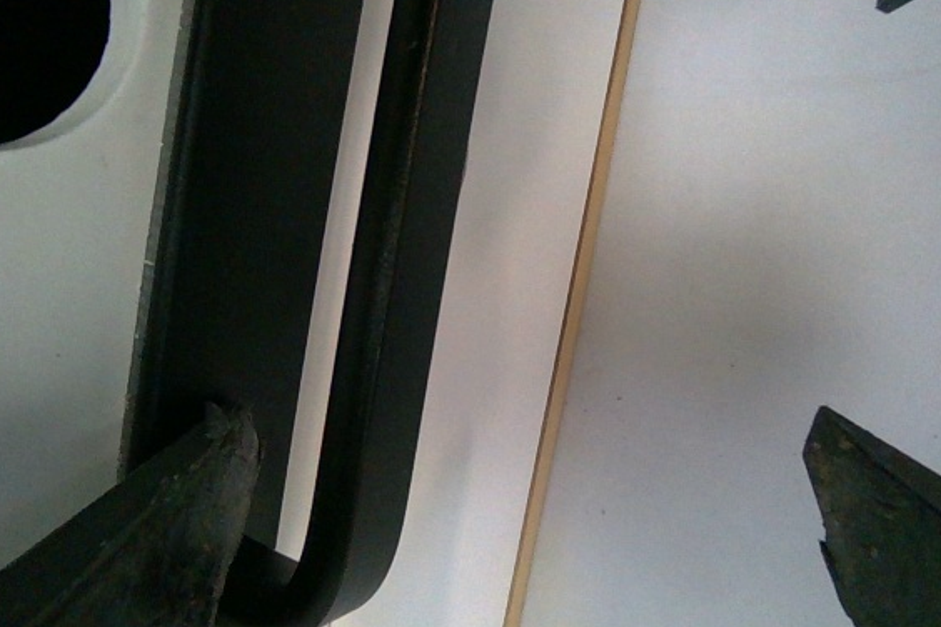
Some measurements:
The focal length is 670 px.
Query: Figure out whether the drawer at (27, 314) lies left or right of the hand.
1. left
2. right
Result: 1. left
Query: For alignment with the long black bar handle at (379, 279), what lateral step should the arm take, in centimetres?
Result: Left: 2.0 centimetres.
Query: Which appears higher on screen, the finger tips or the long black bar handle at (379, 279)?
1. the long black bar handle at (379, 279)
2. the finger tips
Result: 1. the long black bar handle at (379, 279)
